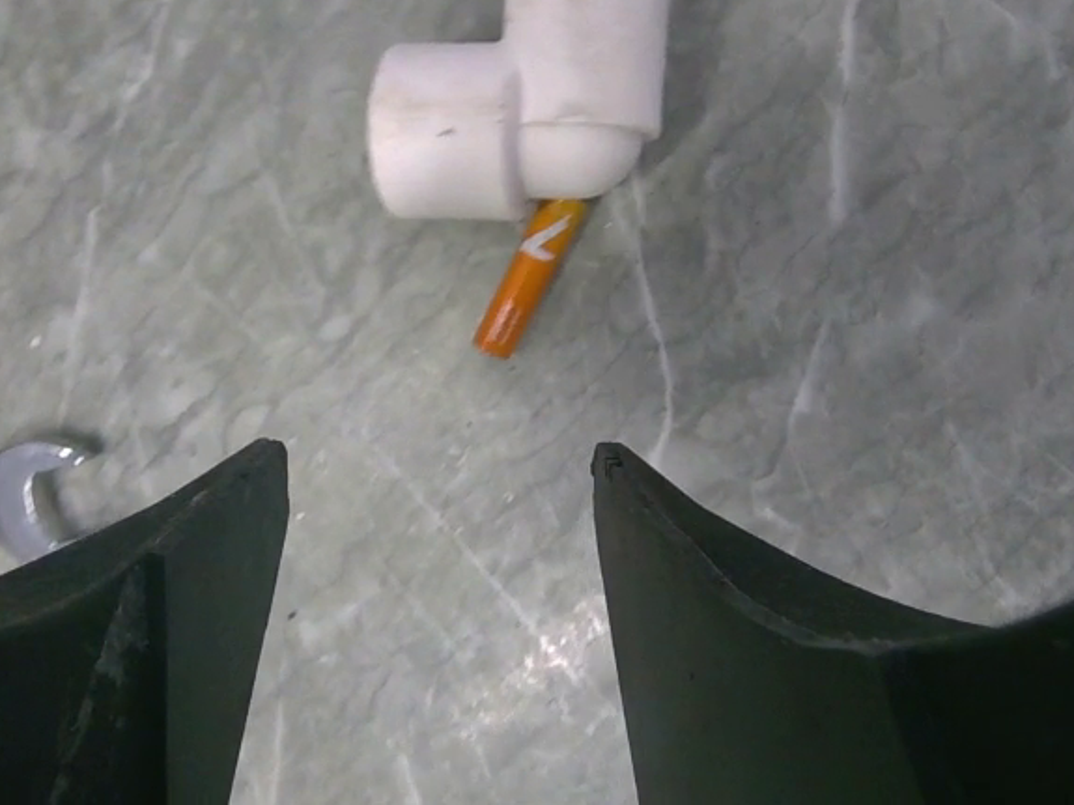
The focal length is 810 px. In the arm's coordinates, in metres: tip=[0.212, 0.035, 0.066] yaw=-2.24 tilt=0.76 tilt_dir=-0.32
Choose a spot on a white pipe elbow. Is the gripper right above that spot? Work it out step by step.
White pipe elbow: pixel (520, 96)
Going straight down, the gripper lands at: (519, 390)
Offset right in the picture ≈ 0.009 m
Offset up in the picture ≈ 0.067 m
Picture right, in the arm's axes = (cos(yaw), sin(yaw)) = (cos(-2.24), sin(-2.24)) = (-0.620, -0.784)
Picture up, in the arm's axes = (-sin(yaw), cos(yaw)) = (0.784, -0.620)
Move = offset right · picture right + offset up · picture up = 0.009 · (-0.620, -0.784) + 0.067 · (0.784, -0.620) = (0.047, -0.049) m
Goal = tip + move = (0.212, 0.035) + (0.047, -0.049) = (0.259, -0.014) m
Distance to move = √(0.047² + (-0.049)²) = 0.068 m
Lined up (within 0.02 m)? 0.068 ≥ 0.02, so no
